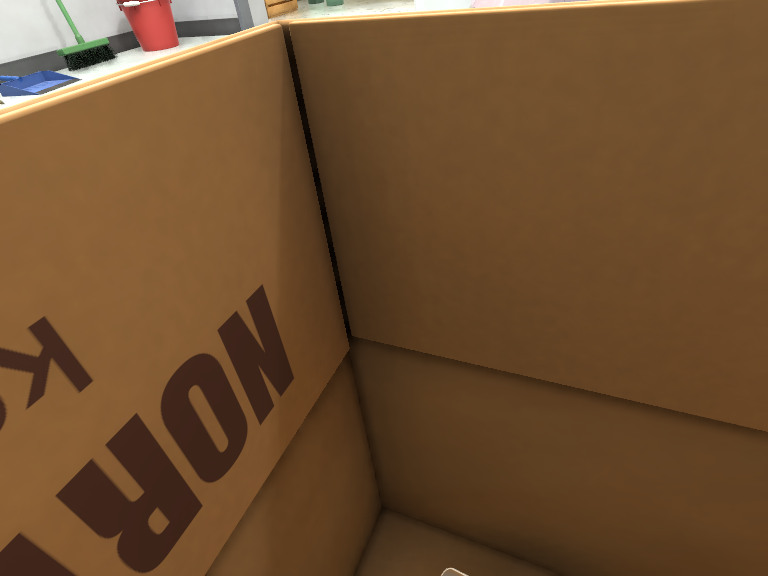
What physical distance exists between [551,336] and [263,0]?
3374 mm

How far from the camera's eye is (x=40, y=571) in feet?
0.355

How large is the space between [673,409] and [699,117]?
12.3 centimetres

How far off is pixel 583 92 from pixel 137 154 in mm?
125

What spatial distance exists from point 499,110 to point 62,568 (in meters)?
0.177

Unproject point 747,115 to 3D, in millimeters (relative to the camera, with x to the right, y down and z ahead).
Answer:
(97, -46, 121)

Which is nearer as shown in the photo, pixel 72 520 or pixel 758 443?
pixel 72 520

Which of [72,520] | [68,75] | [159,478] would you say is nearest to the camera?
[72,520]

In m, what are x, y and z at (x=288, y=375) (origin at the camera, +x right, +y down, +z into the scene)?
(-0.042, 0.038, 0.197)

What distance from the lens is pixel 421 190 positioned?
174 millimetres

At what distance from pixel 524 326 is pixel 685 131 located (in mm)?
94

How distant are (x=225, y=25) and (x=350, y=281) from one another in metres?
3.156

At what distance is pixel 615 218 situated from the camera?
0.151m

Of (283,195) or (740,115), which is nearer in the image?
(740,115)

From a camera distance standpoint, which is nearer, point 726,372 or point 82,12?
point 726,372

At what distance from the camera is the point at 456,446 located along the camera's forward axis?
280 mm

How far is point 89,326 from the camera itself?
0.360ft

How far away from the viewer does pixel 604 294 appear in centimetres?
17.0

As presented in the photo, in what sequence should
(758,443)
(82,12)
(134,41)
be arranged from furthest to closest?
(134,41) > (82,12) > (758,443)

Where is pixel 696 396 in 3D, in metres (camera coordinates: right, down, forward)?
(0.126, 0.044, 0.181)

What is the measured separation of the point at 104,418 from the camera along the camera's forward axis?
0.118 m

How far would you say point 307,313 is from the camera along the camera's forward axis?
204 millimetres

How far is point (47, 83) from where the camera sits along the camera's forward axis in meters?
2.103
